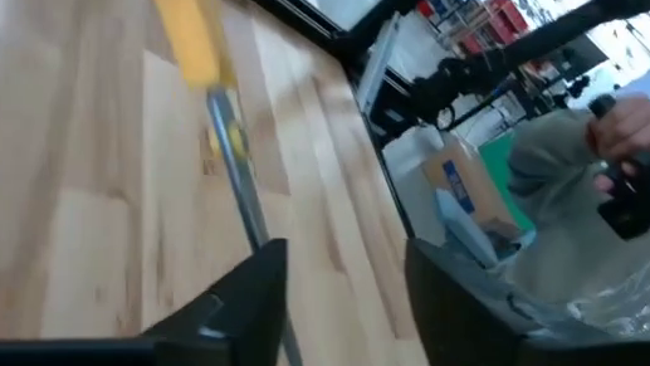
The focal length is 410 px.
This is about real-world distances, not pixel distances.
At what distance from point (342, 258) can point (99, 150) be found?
21.1 cm

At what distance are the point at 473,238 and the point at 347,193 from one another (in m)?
0.499

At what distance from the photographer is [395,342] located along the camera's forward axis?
349 millimetres

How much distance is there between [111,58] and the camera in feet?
0.937

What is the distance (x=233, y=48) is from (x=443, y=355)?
397 mm

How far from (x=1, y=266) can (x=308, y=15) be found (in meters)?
0.523

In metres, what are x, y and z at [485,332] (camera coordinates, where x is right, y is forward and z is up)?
(0.027, 0.068, -0.025)

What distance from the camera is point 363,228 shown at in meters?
0.416

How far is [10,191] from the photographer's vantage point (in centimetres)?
18.9

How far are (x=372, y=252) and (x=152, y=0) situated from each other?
0.310 metres

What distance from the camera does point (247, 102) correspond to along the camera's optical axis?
0.384 metres

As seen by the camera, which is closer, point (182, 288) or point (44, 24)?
point (182, 288)

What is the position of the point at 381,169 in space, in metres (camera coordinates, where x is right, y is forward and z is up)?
(0.073, 0.534, 0.018)

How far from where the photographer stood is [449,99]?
78.5 cm

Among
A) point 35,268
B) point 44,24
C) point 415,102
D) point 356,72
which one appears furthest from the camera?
point 415,102

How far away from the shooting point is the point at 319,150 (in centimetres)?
43.8

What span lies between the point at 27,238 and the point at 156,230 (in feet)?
0.216

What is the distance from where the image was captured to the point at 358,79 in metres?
0.620

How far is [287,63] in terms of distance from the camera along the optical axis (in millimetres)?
497

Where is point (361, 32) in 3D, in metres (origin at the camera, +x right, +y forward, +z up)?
(0.054, 0.605, 0.223)

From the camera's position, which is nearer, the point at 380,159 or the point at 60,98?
the point at 60,98

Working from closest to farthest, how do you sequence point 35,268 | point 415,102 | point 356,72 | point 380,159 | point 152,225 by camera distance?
point 35,268 → point 152,225 → point 380,159 → point 356,72 → point 415,102

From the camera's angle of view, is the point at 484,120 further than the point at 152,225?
Yes
